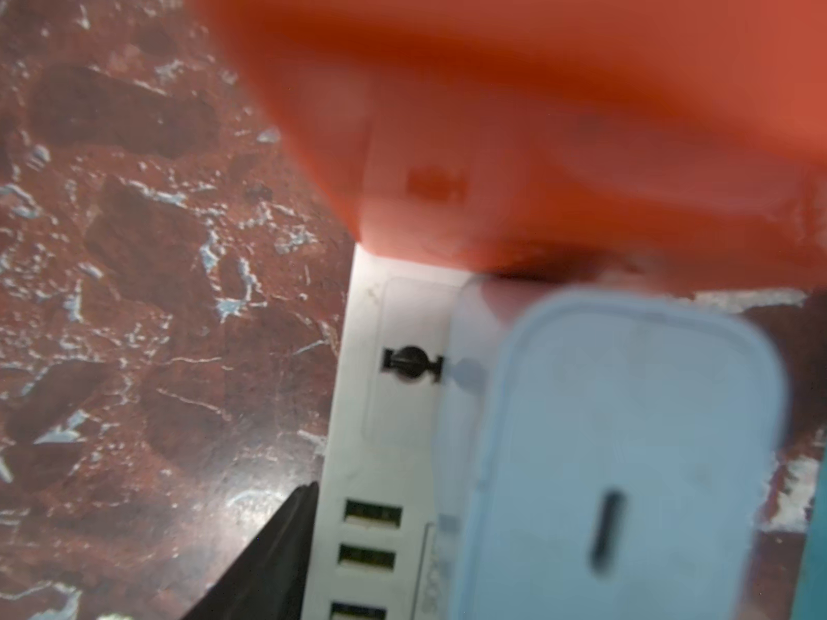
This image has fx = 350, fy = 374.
Operator: Am I, at my fingertips, closer than 3.5 cm to the white socket strip?
a: Yes
b: No
Robot: a: Yes
